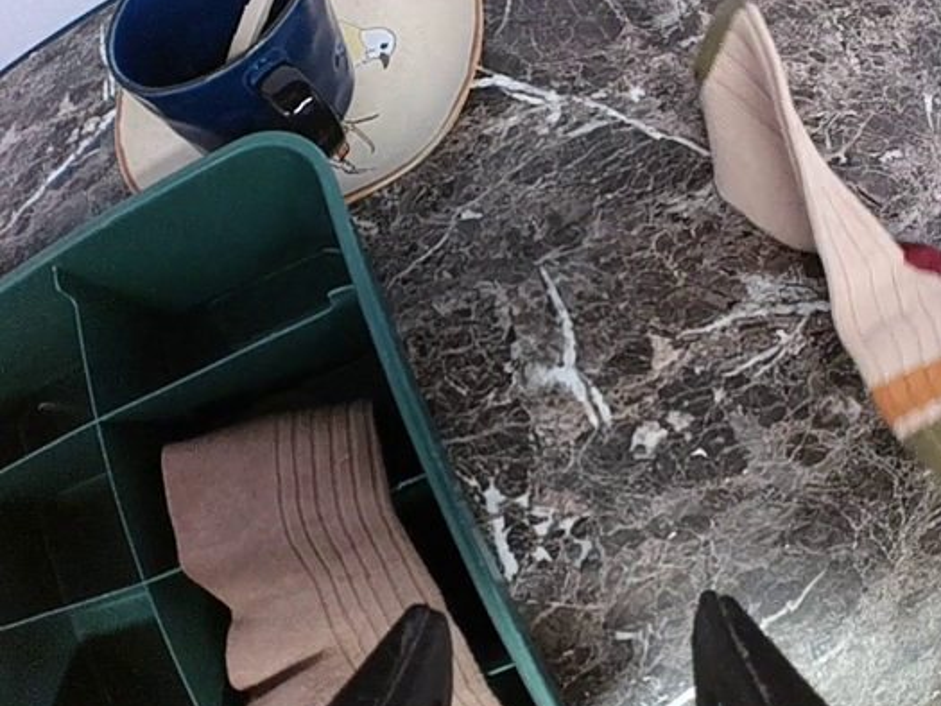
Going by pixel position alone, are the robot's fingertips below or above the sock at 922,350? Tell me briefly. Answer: In the picture, the robot's fingertips are below the sock at 922,350.
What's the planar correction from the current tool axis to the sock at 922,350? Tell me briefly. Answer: Move the gripper 14.3 centimetres right and 2.0 centimetres down.
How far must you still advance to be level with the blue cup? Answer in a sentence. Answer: The forward distance from the fingertips along the gripper's pointing direction to the blue cup is 18.3 centimetres.
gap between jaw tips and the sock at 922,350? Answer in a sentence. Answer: The gap between the jaw tips and the sock at 922,350 is about 19.3 centimetres.
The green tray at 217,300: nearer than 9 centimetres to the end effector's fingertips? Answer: no
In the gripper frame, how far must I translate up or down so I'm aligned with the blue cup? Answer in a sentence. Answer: In the wrist view, the vertical jog that puts the tool tip in line with the blue cup is 11.3 centimetres up.
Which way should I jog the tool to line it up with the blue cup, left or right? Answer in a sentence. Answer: Relative to the gripper, the blue cup is on the left.
